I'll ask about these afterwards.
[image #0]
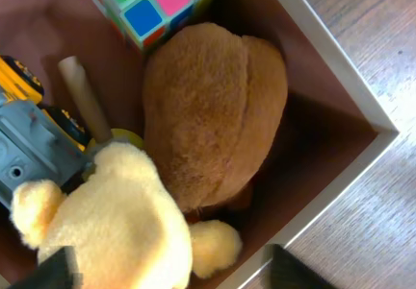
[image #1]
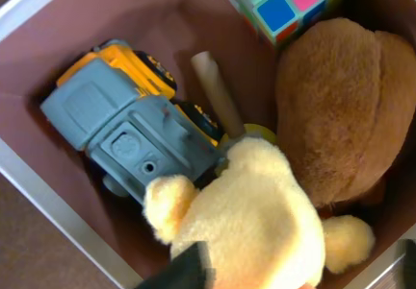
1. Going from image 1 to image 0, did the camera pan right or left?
Right
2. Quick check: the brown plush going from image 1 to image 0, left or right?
Left
